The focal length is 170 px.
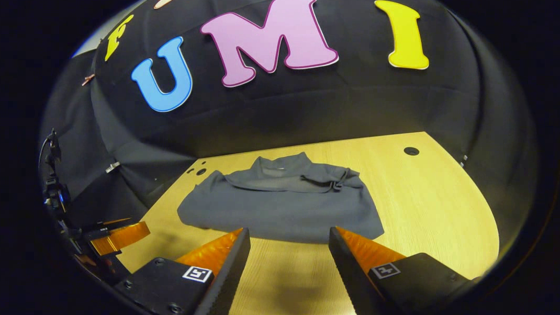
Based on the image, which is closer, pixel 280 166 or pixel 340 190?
pixel 340 190

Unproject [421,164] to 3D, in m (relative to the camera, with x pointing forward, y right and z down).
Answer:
(0.369, 0.419, 0.020)

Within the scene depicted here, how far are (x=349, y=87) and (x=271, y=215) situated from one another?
1.509ft

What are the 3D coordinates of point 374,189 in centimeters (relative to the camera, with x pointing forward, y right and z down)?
(36.1, 23.3, 8.9)

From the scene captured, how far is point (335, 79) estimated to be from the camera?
0.43m

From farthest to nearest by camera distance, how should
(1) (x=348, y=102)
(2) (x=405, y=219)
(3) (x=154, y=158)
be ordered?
(3) (x=154, y=158)
(1) (x=348, y=102)
(2) (x=405, y=219)

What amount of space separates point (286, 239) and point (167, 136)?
0.73 meters

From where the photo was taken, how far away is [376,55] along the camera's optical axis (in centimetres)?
33.5

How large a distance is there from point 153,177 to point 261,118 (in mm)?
724

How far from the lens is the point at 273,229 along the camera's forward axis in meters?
0.33

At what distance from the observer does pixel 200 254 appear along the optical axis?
9.3 centimetres

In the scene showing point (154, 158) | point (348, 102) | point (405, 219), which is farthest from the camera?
point (154, 158)

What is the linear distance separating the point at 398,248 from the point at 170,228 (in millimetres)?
601

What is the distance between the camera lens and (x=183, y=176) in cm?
73.1

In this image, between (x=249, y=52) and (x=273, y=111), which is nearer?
(x=249, y=52)

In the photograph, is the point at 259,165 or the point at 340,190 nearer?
the point at 340,190

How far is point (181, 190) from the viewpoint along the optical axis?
0.61 metres

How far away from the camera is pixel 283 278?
0.22m

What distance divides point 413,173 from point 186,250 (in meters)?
0.65

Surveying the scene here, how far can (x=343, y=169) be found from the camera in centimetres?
42.5

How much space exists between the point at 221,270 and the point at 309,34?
20.77 inches

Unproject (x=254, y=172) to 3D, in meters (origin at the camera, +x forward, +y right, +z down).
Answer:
(0.568, -0.089, 0.060)

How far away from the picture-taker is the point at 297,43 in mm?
353
